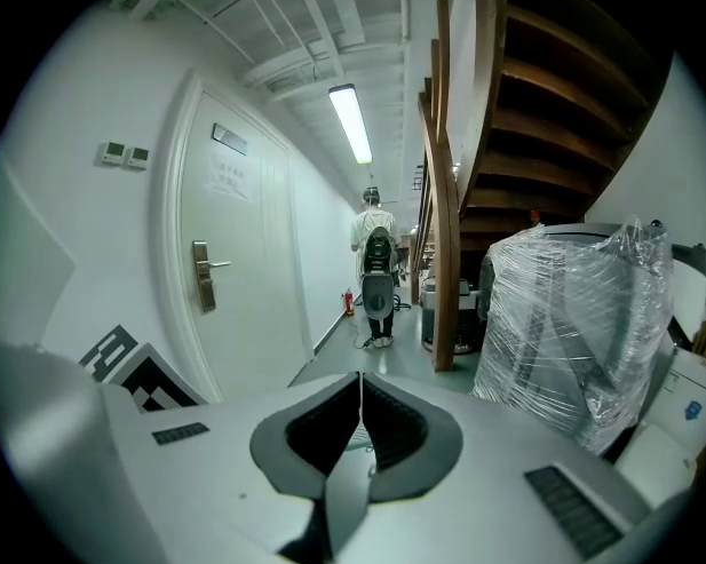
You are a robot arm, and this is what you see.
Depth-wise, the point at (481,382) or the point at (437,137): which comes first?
The point at (481,382).

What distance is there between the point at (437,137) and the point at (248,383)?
2.48 m.

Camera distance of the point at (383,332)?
2.16 m.

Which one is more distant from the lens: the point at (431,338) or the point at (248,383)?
The point at (431,338).

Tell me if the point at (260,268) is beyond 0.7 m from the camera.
Yes.

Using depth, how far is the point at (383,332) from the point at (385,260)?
0.94 m.

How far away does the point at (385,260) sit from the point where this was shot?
1.87 m.

